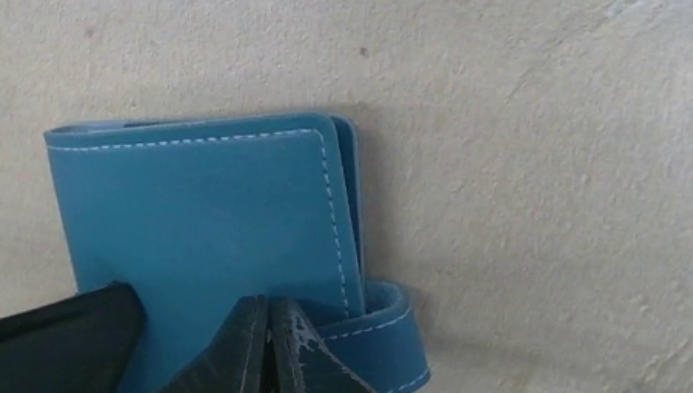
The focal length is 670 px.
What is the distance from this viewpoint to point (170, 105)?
0.160 m

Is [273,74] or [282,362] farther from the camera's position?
[273,74]

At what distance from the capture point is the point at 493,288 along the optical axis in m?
0.155

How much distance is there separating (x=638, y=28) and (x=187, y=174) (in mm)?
95

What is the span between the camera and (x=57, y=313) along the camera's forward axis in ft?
0.482

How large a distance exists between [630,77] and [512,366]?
69mm

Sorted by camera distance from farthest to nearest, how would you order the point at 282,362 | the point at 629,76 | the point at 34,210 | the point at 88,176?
the point at 34,210, the point at 88,176, the point at 629,76, the point at 282,362

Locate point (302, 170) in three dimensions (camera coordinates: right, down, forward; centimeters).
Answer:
(-1.0, -0.5, 14.0)

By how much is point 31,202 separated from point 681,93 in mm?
160

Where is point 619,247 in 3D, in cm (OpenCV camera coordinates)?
(5.6, 1.1, 14.5)

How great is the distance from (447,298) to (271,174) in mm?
51

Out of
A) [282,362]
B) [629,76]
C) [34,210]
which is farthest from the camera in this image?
[34,210]

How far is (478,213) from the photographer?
150 mm

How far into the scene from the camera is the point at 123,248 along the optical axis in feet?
0.525

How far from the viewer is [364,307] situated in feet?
0.493

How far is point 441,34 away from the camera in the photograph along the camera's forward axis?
140 millimetres

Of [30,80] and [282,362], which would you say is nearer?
[282,362]

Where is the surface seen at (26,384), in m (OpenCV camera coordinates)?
(-0.069, 0.040, 0.137)

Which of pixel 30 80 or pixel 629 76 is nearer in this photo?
pixel 629 76

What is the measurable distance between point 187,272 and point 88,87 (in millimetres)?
53

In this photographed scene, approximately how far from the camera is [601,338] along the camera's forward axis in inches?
5.99

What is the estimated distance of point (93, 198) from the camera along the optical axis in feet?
0.514

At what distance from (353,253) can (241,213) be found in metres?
0.026
